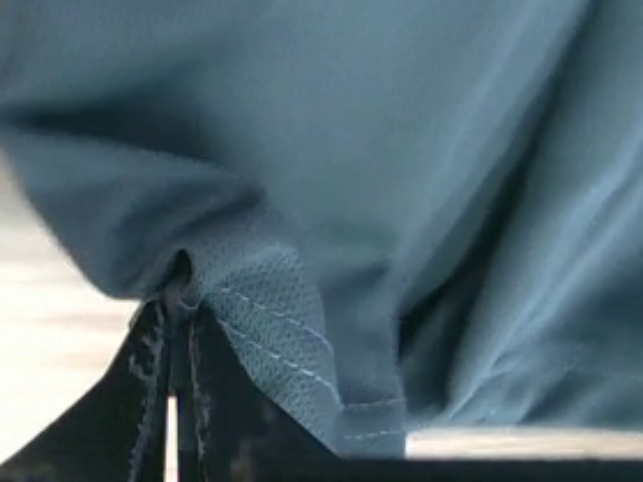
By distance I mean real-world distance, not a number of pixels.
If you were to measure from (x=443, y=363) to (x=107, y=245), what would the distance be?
0.103 meters

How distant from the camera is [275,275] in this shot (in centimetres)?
15.7

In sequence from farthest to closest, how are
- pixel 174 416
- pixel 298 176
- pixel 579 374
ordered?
pixel 579 374, pixel 298 176, pixel 174 416

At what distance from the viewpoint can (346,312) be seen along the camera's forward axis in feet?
0.643

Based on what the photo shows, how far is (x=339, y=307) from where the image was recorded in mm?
194

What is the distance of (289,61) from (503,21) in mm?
41

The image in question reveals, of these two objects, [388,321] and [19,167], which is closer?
[19,167]

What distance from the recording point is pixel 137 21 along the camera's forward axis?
135mm

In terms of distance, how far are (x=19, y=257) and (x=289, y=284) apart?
0.050 metres

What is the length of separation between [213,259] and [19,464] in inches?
2.68

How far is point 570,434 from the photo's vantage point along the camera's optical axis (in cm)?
29.9

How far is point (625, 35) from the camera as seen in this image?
7.21 inches

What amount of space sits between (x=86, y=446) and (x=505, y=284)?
139 millimetres

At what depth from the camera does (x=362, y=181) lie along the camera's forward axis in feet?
0.599

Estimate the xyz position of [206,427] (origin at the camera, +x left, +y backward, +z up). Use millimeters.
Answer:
(12, -94, -19)

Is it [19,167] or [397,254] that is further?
[397,254]

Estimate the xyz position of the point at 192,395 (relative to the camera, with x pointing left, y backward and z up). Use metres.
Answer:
(0.015, -0.105, -0.018)

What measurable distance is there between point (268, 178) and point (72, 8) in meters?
0.054

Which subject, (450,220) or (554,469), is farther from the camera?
(450,220)

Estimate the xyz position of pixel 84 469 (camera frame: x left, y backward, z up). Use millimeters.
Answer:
(22, -81, -21)

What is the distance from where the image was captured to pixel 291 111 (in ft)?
0.539

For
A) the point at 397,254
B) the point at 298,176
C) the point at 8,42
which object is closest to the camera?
the point at 8,42

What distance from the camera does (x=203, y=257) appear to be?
14.9 cm
